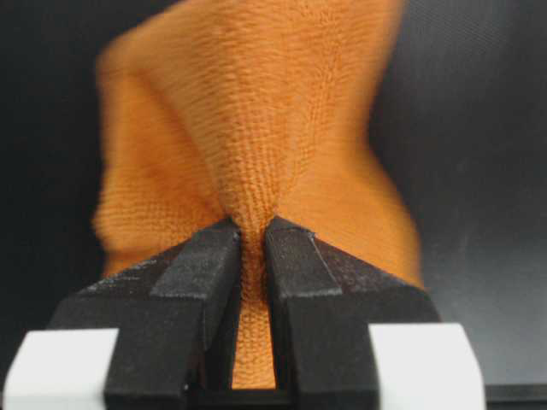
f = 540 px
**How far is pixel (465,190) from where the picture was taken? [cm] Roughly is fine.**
21 cm

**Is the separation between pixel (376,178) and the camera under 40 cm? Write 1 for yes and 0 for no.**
1

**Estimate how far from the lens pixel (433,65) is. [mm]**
190 mm

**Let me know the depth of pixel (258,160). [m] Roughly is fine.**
0.15 m

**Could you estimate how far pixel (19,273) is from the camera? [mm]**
222 mm

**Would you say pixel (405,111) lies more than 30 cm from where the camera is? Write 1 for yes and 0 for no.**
0

